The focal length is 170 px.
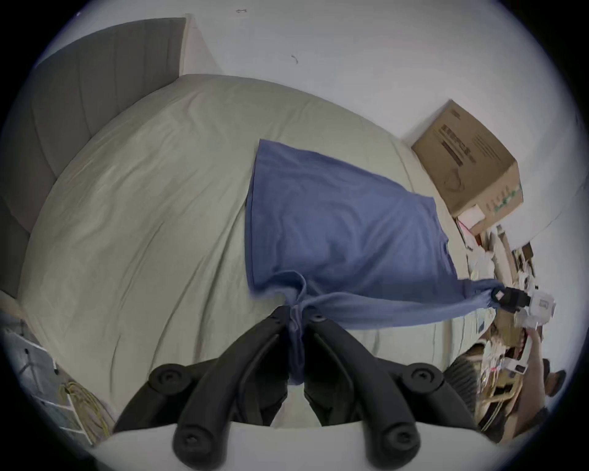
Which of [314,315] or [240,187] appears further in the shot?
[240,187]

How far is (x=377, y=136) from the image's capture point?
0.698 m

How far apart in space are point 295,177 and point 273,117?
0.275 m

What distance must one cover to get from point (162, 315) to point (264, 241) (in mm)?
169

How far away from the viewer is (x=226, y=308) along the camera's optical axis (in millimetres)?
187

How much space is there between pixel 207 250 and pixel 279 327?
17.1 centimetres

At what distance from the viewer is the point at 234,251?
0.734 feet

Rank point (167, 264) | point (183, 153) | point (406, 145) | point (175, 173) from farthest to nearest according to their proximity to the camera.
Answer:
point (406, 145)
point (183, 153)
point (175, 173)
point (167, 264)

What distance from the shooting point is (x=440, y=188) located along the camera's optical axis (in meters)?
0.736

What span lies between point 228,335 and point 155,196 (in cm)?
23.3

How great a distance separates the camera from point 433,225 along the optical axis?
470 millimetres

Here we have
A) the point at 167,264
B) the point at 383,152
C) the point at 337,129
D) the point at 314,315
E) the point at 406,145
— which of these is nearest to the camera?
the point at 314,315

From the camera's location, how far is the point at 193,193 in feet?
0.790

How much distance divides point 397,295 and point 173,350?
358mm

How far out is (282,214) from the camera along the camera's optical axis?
276mm

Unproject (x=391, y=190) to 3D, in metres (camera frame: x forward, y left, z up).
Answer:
(0.450, -0.284, 0.134)

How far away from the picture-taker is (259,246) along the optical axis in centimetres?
23.7

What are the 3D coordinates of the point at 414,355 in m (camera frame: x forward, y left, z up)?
(0.234, -0.234, -0.234)

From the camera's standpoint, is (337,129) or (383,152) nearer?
(337,129)

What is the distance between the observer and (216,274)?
7.91 inches

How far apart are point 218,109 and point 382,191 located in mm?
523

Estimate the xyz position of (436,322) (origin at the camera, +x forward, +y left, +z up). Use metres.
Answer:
(0.288, -0.334, -0.204)

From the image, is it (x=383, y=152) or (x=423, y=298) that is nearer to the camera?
(x=423, y=298)
